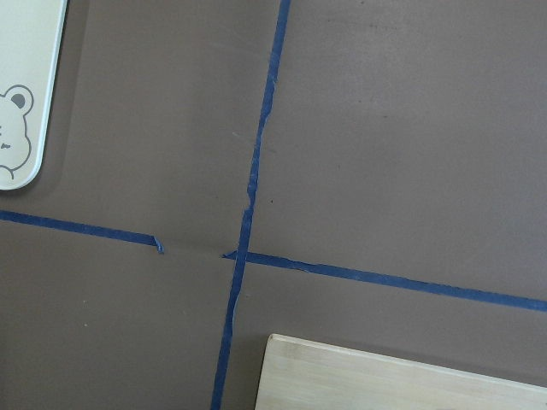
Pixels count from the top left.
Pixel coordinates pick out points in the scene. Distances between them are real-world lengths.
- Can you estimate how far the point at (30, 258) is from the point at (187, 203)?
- Approx. 173 mm.
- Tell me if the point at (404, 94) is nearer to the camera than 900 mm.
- Yes.
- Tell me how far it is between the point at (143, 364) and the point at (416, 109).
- Approx. 368 mm.
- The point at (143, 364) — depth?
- Approx. 392 mm.
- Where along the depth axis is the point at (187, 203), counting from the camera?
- Approx. 396 mm.
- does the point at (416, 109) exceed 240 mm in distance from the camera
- Yes.
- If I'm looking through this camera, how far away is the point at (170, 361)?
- Approx. 390 mm.
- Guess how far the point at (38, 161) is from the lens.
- Approx. 402 mm.
